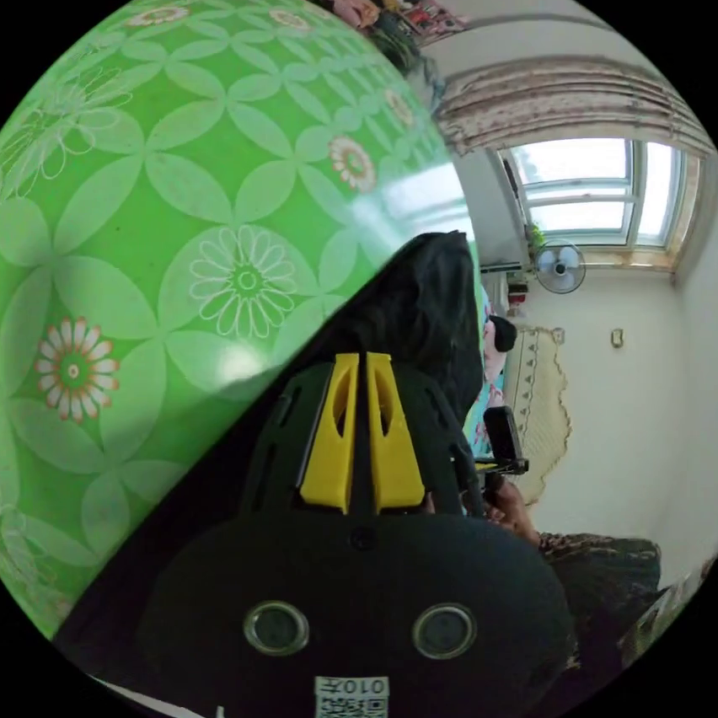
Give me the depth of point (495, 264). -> 2333 mm
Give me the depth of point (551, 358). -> 2107 mm
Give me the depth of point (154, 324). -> 91 mm
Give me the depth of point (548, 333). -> 2185 mm
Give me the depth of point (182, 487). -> 103 mm
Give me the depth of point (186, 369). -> 107 mm
